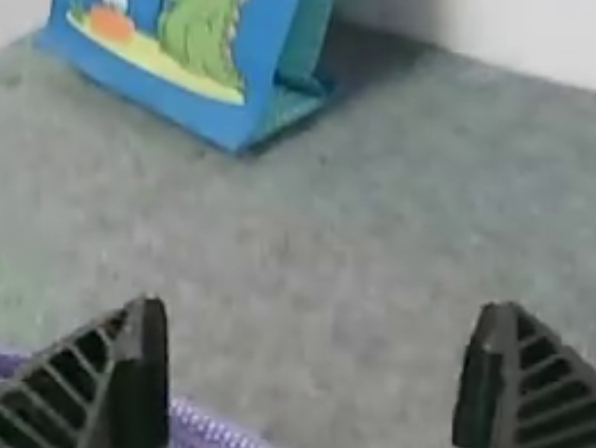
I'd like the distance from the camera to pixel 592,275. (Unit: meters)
0.441

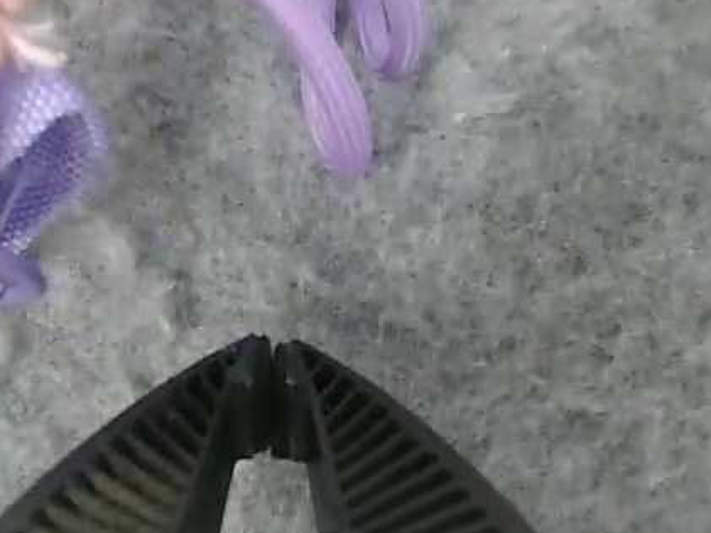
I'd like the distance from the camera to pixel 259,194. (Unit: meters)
0.139

